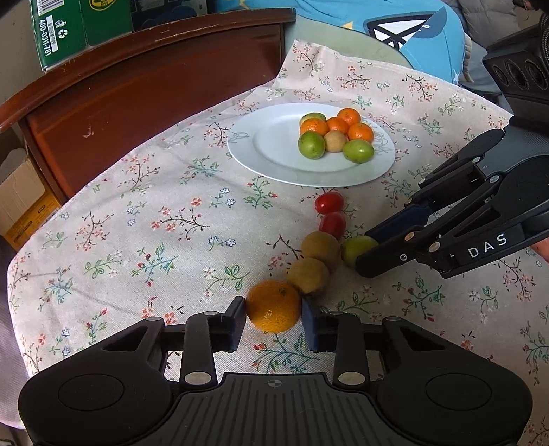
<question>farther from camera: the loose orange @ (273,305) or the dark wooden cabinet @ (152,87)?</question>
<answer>The dark wooden cabinet is more distant.</answer>
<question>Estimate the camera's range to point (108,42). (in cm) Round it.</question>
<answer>Somewhere near 19 cm.</answer>
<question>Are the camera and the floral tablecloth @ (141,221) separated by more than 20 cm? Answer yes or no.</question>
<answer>yes</answer>
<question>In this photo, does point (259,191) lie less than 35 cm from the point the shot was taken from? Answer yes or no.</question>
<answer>yes</answer>
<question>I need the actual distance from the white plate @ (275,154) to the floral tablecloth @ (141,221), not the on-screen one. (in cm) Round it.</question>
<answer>Estimated: 16 cm.</answer>
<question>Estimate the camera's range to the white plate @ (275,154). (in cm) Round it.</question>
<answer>Depth: 29 cm.</answer>
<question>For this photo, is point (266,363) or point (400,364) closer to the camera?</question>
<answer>Should be point (400,364).</answer>
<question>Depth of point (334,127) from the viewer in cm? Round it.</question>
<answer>Estimated at 30 cm.</answer>
